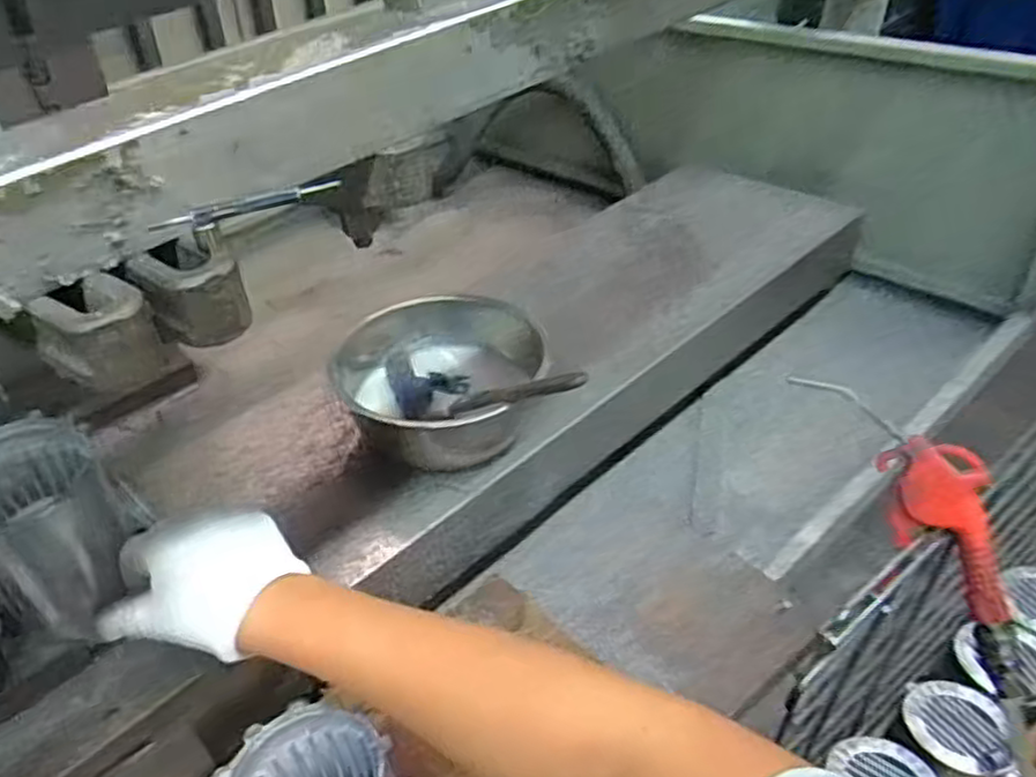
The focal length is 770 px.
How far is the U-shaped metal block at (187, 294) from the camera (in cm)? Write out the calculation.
Edges: (124, 275), (242, 275)
True size: about 4.3 cm
Size in the image = 242 - 124 = 118 px
Distance = focal length * true size / size in the image = 770 * 4.3 / 118 = 28.1 cm
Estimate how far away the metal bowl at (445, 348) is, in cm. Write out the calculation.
Edges: (328, 371), (547, 371)
True size: about 19.7 cm
Size in the image = 547 - 328 = 219 px
Distance = focal length * true size / size in the image = 770 * 19.7 / 219 = 69.3 cm
